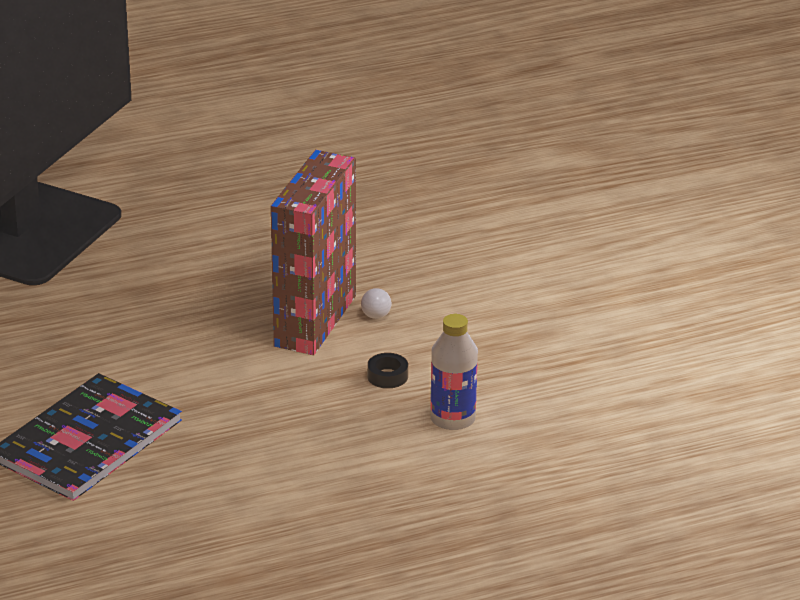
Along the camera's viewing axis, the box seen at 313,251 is 3.16 meters out.
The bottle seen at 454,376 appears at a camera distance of 3.08 meters.
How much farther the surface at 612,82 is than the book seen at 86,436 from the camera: 0.78 meters.
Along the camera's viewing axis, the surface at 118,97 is 3.59 meters out.
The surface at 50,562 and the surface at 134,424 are 0.26 meters apart.
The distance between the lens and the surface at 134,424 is 3.10 meters.
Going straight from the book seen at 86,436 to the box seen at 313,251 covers 0.36 meters.
